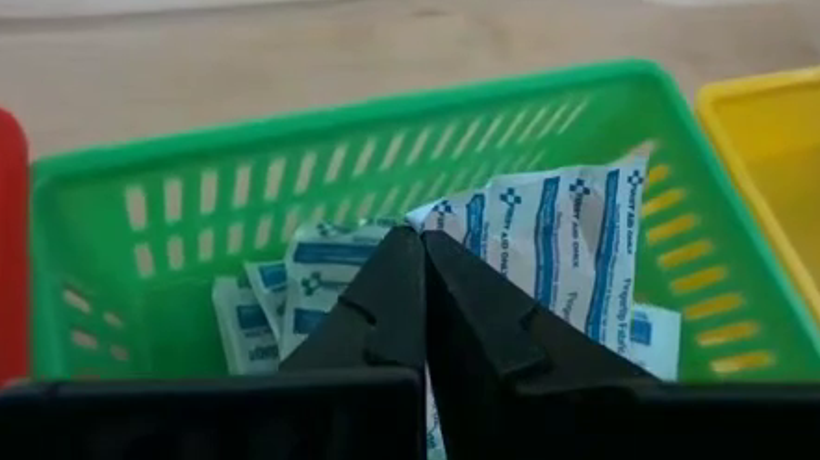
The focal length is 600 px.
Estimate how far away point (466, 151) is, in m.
0.153
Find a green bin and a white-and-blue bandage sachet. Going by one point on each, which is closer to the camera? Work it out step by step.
Green bin: pixel (167, 208), depth: about 11.9 cm
White-and-blue bandage sachet: pixel (245, 332), depth: about 14.3 cm
Depths: 11.9 < 14.3
Answer: green bin
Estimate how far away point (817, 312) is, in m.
0.133
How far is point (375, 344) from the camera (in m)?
0.065
